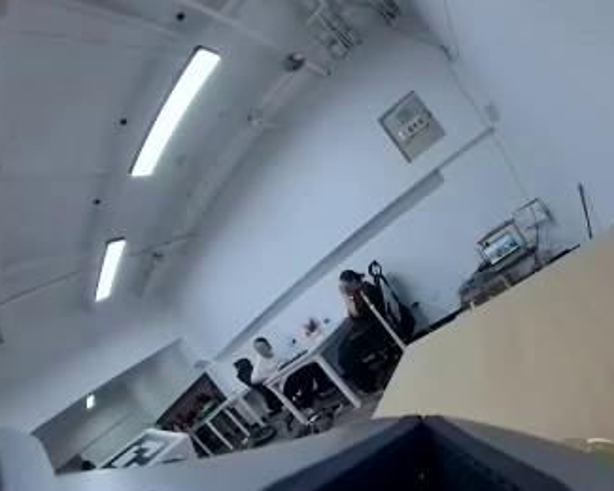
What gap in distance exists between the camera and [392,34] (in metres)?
2.44

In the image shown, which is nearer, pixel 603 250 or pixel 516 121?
pixel 603 250

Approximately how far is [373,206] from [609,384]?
2.79 m

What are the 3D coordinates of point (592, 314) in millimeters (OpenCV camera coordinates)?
(448, 105, 296)

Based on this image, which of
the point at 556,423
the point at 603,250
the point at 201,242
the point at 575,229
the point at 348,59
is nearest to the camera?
the point at 556,423

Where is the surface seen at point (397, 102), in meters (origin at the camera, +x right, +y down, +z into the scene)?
(0.774, -1.387, 2.546)

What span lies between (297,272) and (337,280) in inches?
19.91

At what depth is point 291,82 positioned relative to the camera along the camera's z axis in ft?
9.39

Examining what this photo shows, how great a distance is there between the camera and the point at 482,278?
219.4 centimetres

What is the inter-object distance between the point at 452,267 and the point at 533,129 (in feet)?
5.30

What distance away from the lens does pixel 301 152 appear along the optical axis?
10.477 ft

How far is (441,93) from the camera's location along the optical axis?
7.532 feet

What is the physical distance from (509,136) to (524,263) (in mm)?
1144

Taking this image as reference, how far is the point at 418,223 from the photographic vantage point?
2718 millimetres

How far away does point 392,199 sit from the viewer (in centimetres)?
276.7

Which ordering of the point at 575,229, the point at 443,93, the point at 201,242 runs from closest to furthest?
the point at 575,229 → the point at 443,93 → the point at 201,242

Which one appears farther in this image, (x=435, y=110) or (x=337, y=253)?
(x=337, y=253)

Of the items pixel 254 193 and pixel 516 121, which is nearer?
pixel 516 121

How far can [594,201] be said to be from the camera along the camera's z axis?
38.97 inches

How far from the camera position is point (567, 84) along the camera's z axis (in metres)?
0.69

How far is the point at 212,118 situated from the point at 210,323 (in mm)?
3046

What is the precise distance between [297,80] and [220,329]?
3.63m

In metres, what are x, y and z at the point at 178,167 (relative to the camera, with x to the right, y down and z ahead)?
(-1.491, -0.888, 3.420)
